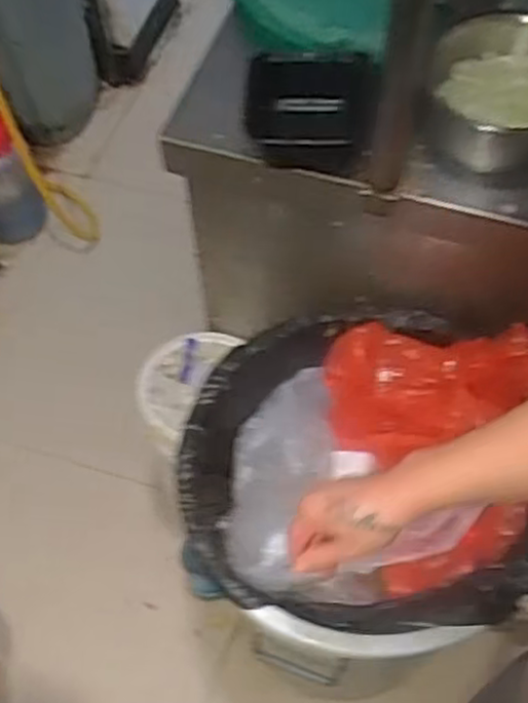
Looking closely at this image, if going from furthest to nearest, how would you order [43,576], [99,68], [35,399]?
[99,68] > [35,399] > [43,576]

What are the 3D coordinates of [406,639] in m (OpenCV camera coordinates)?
(0.165, 0.332, 0.800)

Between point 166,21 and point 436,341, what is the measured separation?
81.87 inches

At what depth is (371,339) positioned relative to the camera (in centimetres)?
105.8

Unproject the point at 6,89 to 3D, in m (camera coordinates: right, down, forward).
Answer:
(-0.691, -0.659, 2.195)

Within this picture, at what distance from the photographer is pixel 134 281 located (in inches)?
85.06

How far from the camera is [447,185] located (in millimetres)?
967

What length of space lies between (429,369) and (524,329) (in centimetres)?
14.2

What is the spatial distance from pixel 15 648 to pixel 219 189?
3.123 feet

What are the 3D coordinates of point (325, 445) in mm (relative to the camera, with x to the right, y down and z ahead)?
(86, 140, 1047)

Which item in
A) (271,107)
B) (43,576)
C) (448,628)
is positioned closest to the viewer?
(448,628)

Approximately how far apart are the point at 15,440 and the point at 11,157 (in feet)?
2.298

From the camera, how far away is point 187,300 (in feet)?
7.245

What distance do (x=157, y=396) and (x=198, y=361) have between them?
0.326 ft

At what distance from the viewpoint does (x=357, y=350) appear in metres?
1.059

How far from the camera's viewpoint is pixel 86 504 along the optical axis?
5.278ft

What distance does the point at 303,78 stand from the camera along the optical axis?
3.378 ft

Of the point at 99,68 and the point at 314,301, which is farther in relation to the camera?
the point at 99,68

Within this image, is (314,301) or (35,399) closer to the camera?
(314,301)

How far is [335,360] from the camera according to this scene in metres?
1.062

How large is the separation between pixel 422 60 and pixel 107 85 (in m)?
1.761

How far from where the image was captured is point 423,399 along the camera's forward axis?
1.023 meters

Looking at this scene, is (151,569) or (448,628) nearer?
(448,628)
